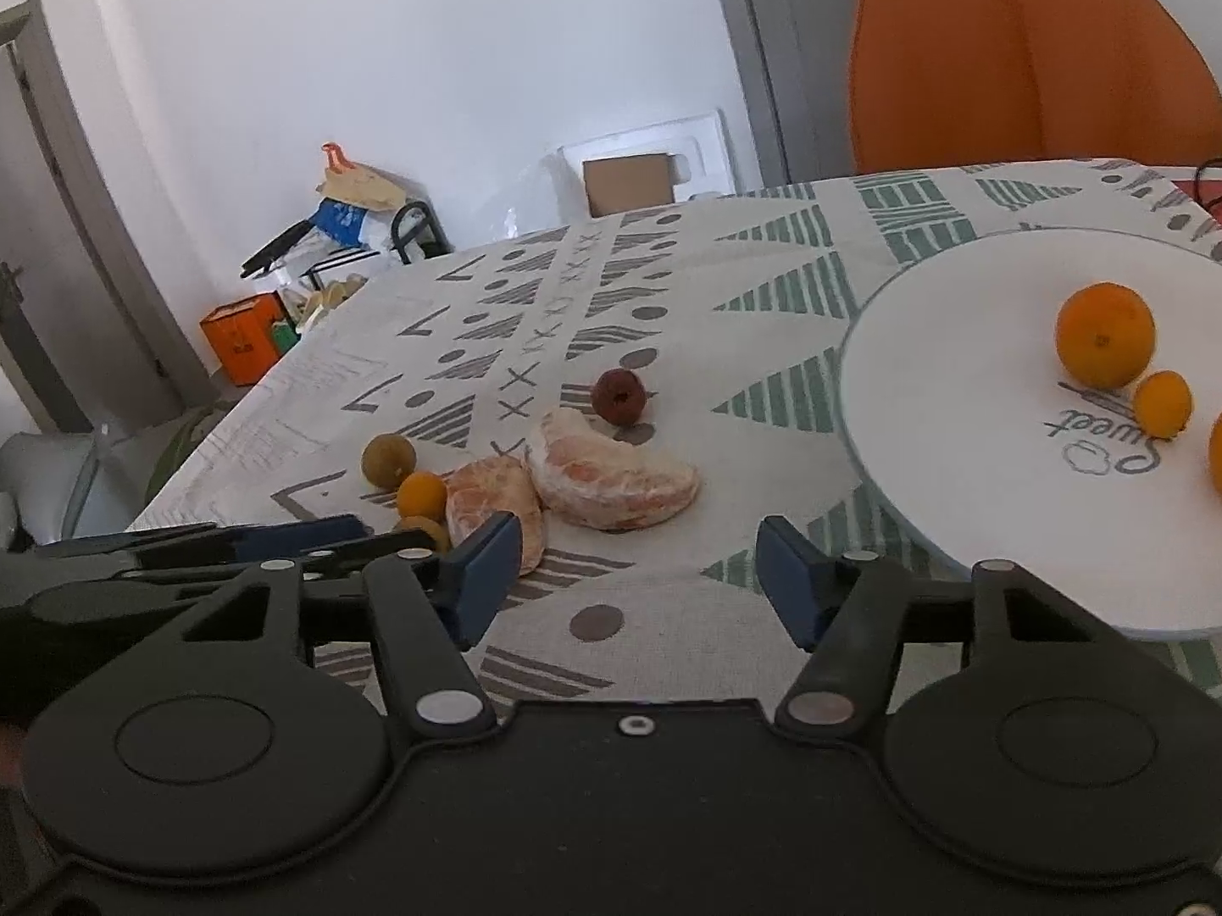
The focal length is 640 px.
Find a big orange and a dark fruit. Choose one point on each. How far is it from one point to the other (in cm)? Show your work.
Big orange: pixel (1106, 324), depth ~ 18.4 cm
Dark fruit: pixel (616, 397), depth ~ 27.3 cm
Offset in the image plane ~ 18.2 cm
Depth offset = 27.3 - 18.4 = 8.9 cm
Total distance = sqrt(offset in the image plane**2 + depth offset**2) = sqrt(18.2**2 + 8.9**2) = 20.3 cm
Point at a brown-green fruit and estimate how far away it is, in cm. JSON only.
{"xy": [386, 463], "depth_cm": 27.9}
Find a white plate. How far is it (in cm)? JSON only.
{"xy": [959, 413], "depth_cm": 21.0}
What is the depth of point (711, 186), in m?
1.65
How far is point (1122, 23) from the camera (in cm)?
47.1
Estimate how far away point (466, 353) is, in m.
0.37
